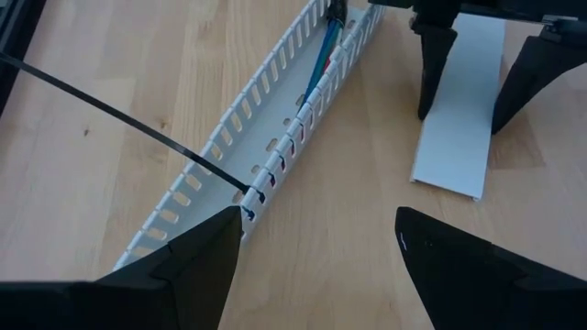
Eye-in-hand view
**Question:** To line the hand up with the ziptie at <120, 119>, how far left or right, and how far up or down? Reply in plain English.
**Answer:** Pointing the fingers straight at the ziptie at <120, 119> calls for a shift of 17.2cm left and 0.5cm up.

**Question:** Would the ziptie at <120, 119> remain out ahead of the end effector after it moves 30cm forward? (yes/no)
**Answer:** No.

